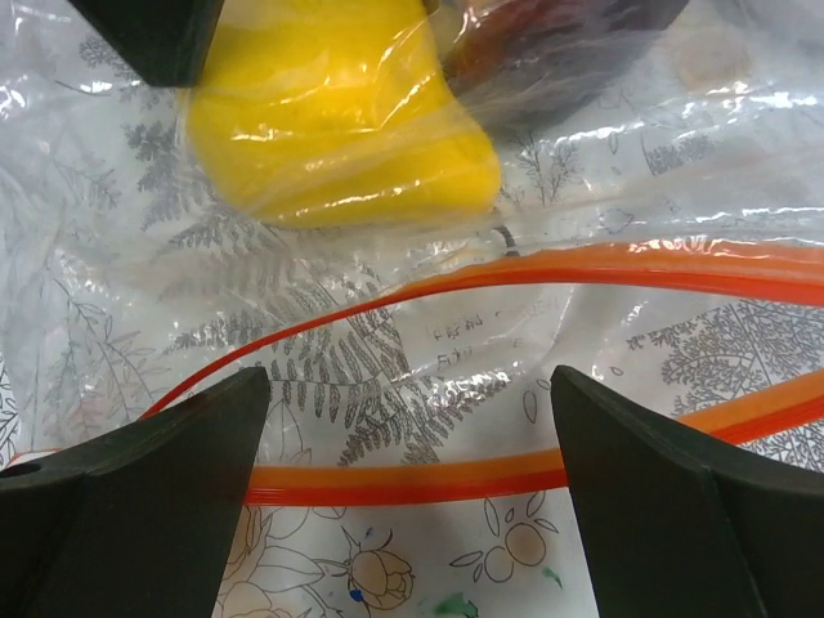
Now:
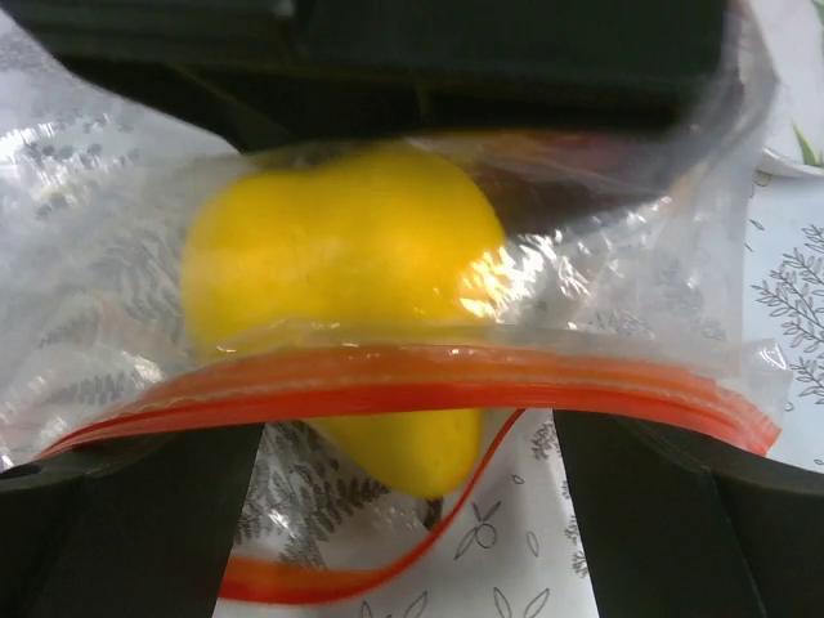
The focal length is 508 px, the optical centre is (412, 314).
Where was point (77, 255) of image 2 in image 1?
[179, 216]
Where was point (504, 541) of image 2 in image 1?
hidden
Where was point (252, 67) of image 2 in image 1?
moved
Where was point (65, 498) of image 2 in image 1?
on the gripper
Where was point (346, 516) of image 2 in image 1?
[458, 422]
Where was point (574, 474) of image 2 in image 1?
on the gripper
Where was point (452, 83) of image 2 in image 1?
out of view
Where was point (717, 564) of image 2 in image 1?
on the gripper
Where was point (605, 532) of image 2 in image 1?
on the gripper
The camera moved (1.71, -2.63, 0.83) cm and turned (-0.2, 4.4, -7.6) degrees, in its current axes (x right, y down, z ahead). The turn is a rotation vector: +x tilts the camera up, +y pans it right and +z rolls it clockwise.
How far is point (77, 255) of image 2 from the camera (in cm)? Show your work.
In image 1: (179, 216)
Lens distortion: small
Corrected for the turn = (179, 216) rotated by (0.2, -4.4, 7.6) degrees = (146, 177)
Shift in y = 177 - 255 = -78 px
Pixels from centre = 177 - 314 = -137 px
Depth = (focal length * move down - pixels from centre * move ahead) / shift = (508 * (-2.63) - (-137) * 0.83) / (-78) = (-1336.04 - (-113.71)) / (-78) = -1222.33 / (-78) = 15.7 cm
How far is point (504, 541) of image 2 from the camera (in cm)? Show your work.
In image 1: hidden, so can't triangulate
Depth: about 15.4 cm
